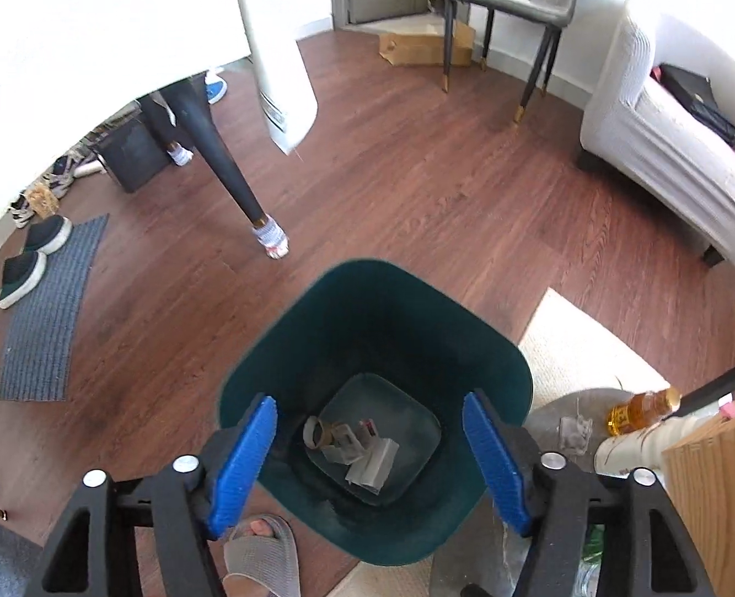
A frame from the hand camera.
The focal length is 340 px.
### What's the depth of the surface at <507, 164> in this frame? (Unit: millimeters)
840 mm

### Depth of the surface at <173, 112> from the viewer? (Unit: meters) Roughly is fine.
0.36 m

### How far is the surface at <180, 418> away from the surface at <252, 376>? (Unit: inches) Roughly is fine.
14 in

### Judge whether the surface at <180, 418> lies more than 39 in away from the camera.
nope

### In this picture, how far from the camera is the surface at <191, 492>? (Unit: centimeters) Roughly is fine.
6 cm

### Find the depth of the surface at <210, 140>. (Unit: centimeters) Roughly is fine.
42 cm

